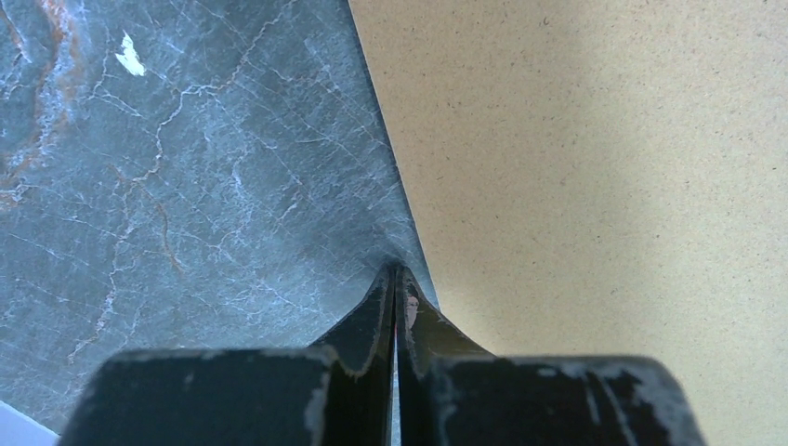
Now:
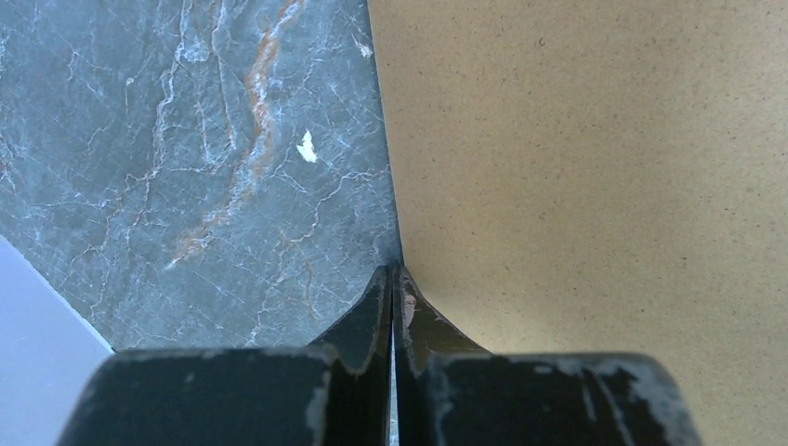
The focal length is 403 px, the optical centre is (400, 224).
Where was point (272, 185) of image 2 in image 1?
[94, 109]
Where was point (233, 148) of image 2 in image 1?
[27, 61]
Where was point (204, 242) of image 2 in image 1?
[17, 193]
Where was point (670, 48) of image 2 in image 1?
out of view
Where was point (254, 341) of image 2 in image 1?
[113, 310]
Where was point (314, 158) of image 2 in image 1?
[142, 70]
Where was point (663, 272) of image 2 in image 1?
[530, 173]
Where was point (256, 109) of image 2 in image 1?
[48, 4]
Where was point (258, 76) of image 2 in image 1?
out of view
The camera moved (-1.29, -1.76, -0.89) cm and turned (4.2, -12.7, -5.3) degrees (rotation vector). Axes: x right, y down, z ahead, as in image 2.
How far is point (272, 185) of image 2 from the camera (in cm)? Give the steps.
In image 1: (94, 109)
Lens distortion: small
Without the rotation = (94, 109) rotated by (-4.2, 12.7, 5.3) degrees = (229, 132)
Parallax in y = 132 − 185 = -53 px
Pixels from centre = 132 − 224 = -92 px
Depth = (focal length × move down − pixels from centre × move ahead) / parallax = (403 × (-1.76) − (-92) × (-0.89)) / (-53) = (-709.28 − 81.88) / (-53) = -791.16 / (-53) = 14.9 cm
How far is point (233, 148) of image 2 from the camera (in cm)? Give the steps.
In image 1: (27, 61)
Lens distortion: small
Without the rotation = (27, 61) rotated by (-4.2, 12.7, 5.3) degrees = (185, 91)
Parallax in y = 91 − 148 = -57 px
Pixels from centre = 91 − 224 = -133 px
Depth = (focal length × move down − pixels from centre × move ahead) / parallax = (403 × (-1.76) − (-133) × (-0.89)) / (-57) = (-709.28 − 118.37) / (-57) = -827.65 / (-57) = 14.5 cm
